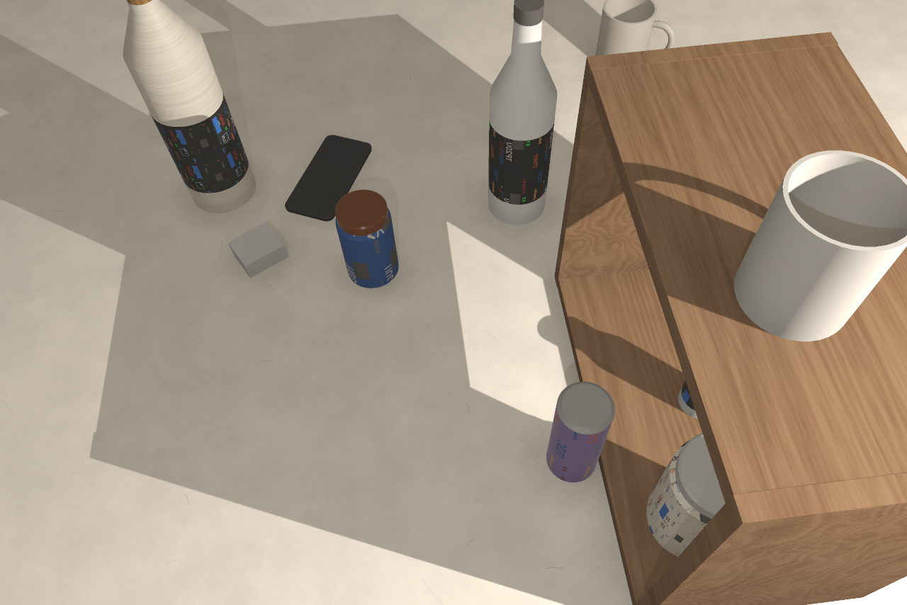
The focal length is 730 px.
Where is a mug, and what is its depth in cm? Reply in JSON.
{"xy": [629, 32], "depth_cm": 104.9}
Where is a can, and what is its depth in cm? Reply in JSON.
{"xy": [579, 431], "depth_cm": 65.4}
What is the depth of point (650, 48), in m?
1.14
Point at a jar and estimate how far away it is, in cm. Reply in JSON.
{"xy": [367, 238], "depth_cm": 82.2}
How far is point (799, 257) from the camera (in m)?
0.42
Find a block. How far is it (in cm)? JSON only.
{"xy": [258, 249], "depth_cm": 91.2}
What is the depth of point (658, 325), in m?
0.84
